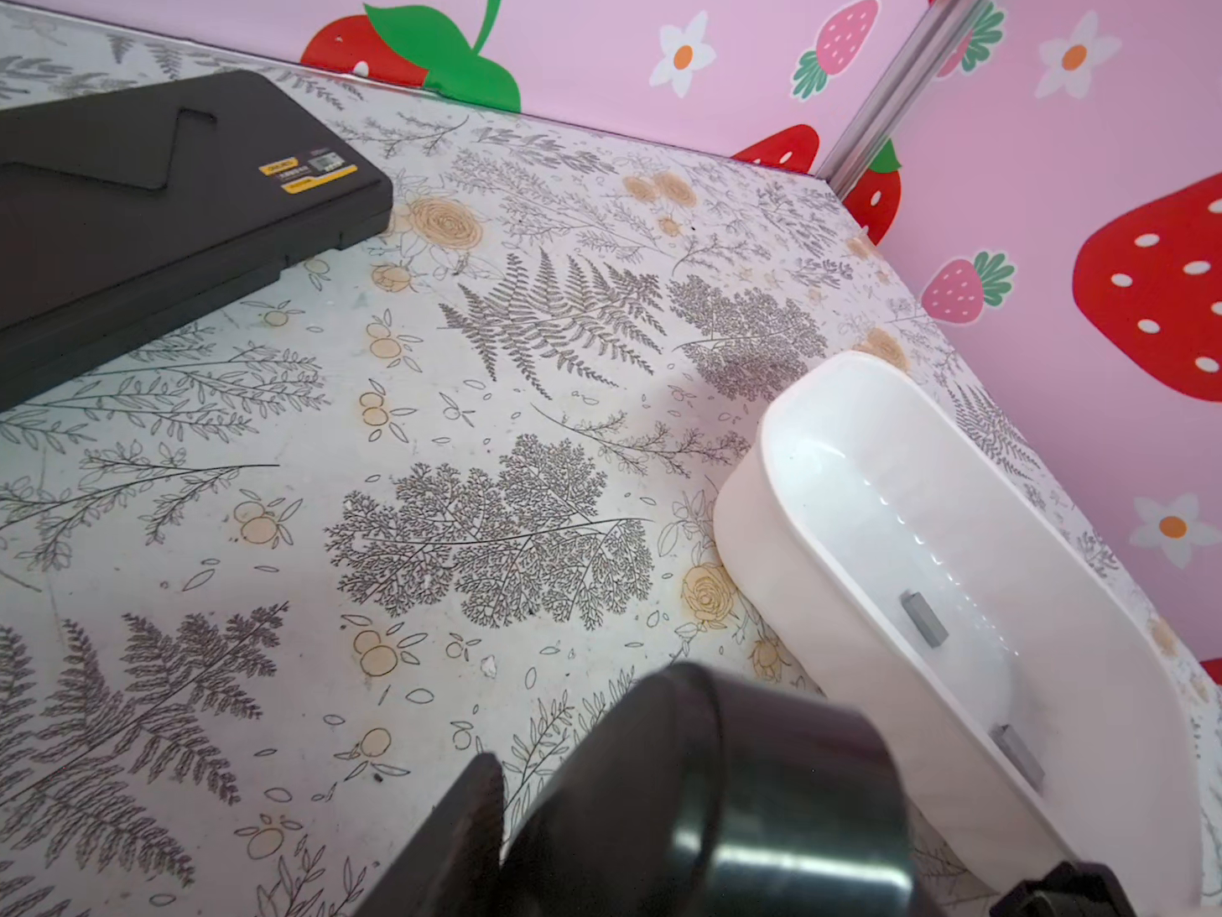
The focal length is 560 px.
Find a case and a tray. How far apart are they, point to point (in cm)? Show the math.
Case: at (89, 219), depth ≈ 20.0 cm
Tray: at (782, 560), depth ≈ 24.2 cm
Gap across the image ≈ 28.3 cm
Depth gap = 24.2 - 20.0 = 4.2 cm
Straight-line distance = sqrt(gap across the image^2 + depth gap^2) = sqrt(28.3^2 + 4.2^2) = 28.6 cm
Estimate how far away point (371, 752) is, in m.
0.18
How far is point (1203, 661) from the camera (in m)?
0.51
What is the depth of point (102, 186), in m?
0.21
